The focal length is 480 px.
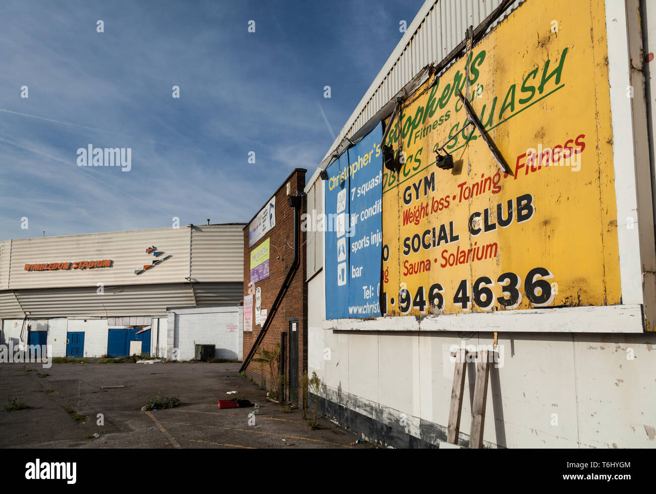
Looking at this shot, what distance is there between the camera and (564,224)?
446 cm

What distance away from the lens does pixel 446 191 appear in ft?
21.2

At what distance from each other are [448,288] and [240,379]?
1638 centimetres

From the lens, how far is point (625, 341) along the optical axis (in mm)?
3891

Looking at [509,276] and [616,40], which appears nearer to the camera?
[616,40]

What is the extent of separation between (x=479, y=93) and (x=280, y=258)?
10913 mm

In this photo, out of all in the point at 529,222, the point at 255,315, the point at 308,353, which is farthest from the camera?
the point at 255,315

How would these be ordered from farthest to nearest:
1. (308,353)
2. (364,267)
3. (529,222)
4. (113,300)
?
(113,300)
(308,353)
(364,267)
(529,222)

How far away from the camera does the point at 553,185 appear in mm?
4621

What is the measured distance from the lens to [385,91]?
29.6 ft

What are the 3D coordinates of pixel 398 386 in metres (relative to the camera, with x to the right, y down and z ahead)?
(1.16, 2.30, 7.93)

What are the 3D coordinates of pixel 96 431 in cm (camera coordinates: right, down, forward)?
(-501, 398, 1037)

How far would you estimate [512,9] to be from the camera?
17.8ft

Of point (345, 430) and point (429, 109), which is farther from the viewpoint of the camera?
point (345, 430)

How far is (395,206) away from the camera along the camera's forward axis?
8.00 metres

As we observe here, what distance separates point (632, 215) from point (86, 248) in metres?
42.8

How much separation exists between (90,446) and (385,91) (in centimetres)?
860

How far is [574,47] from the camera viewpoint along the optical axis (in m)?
4.46

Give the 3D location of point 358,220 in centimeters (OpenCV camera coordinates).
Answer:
(61, -54, 962)

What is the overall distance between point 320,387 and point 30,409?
853cm

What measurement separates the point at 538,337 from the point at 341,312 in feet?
18.9

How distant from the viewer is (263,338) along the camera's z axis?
18375mm
